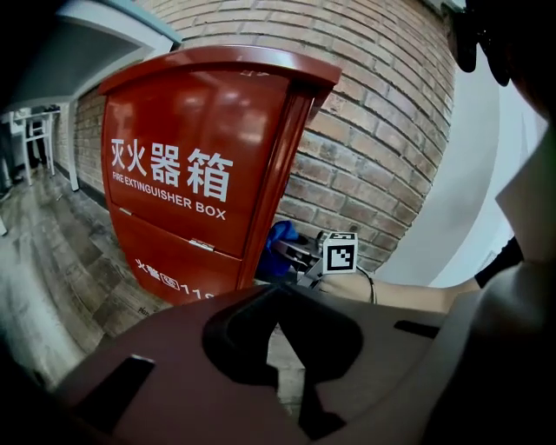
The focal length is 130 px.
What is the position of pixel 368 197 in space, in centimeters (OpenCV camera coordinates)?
(27.1, -6.8, 34.1)

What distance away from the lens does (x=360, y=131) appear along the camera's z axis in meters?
0.27

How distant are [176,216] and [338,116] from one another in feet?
1.28

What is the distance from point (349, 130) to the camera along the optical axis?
268 millimetres

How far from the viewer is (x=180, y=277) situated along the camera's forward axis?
20.9cm

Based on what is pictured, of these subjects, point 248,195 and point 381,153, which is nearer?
point 248,195

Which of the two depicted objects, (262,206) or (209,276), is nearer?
(262,206)

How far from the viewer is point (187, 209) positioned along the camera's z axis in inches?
5.43

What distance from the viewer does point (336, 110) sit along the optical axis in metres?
0.25

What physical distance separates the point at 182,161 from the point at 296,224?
33.7cm

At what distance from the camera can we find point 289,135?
10.0 cm

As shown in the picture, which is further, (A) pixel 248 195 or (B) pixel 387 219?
(B) pixel 387 219

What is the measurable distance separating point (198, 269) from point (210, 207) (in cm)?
12.6

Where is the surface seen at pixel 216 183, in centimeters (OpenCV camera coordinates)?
(-5.9, -3.6, 12.0)

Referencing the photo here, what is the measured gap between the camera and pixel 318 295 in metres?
0.08

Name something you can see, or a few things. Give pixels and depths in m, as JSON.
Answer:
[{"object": "red metal fire extinguisher box", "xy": [193, 178], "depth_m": 0.118}]

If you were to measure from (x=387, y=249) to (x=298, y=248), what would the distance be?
418 mm

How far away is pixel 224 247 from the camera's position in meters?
0.16
